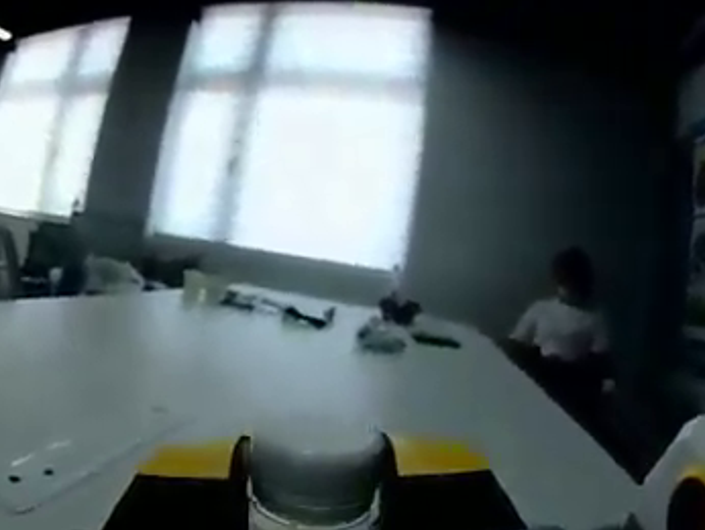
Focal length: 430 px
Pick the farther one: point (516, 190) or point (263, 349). point (516, 190)
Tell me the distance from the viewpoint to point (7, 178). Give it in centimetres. 289 centimetres
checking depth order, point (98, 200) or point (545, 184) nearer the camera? point (545, 184)
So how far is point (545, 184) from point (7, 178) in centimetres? 427 centimetres
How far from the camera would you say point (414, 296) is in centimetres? 253 centimetres
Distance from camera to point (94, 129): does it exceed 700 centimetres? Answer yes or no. no
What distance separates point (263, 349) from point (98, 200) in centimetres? 261 centimetres
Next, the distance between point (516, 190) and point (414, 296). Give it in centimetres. 88 centimetres
